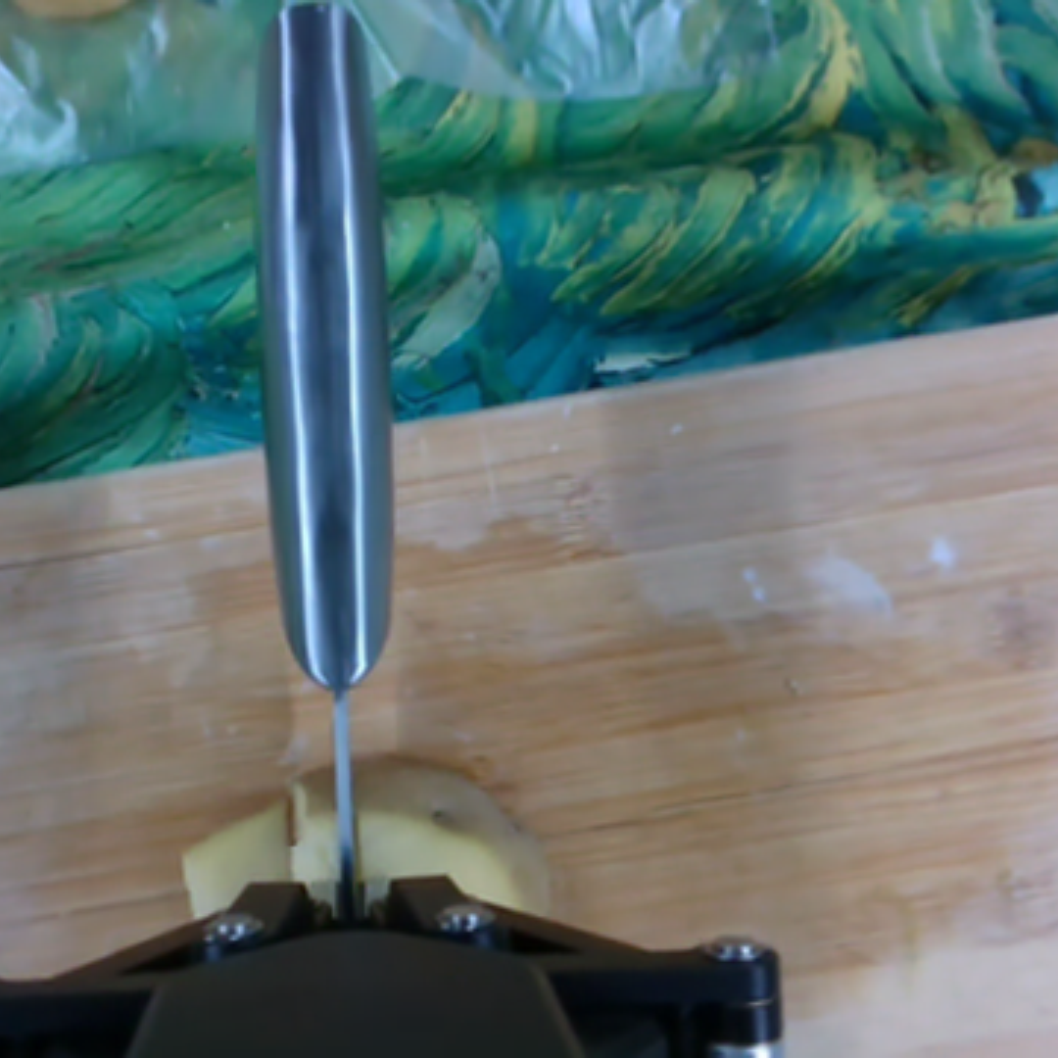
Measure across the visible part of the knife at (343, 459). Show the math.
Actual size ≈ 1.5 cm
Endpoints: (268, 463), (391, 458)
Size in the image = √((391 − 268)² + (463 − 458)²) = 123 px
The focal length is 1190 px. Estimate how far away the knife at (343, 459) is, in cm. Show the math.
Depth = focal length × actual size / size in the image = 1190 × 1.5 / 123 = 14.5 cm
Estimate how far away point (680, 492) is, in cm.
28.0
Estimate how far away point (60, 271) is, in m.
0.280
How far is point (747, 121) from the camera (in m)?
0.296
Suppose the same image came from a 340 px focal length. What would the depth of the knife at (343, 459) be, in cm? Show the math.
Depth = focal length × actual size / size in the image = 340 × 1.5 / 123 = 4.1 cm
